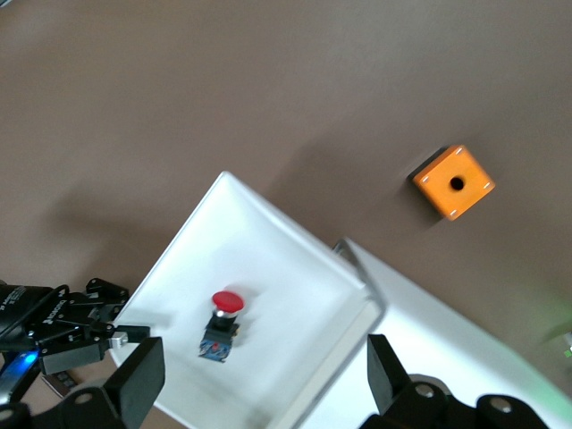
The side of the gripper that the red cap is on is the left.
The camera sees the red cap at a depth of 0.412 metres.
